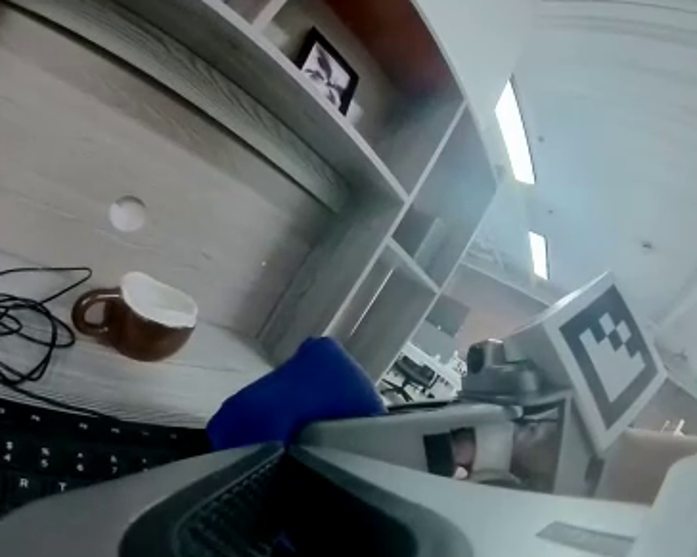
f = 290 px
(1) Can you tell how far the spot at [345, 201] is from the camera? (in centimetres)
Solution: 52.3 cm
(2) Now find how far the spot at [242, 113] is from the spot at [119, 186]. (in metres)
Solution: 0.189 m
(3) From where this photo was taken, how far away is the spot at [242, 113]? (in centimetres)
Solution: 34.4 cm
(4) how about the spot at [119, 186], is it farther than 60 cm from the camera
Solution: no
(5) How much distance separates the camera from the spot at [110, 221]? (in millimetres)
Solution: 294 mm
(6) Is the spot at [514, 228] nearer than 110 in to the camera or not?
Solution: no
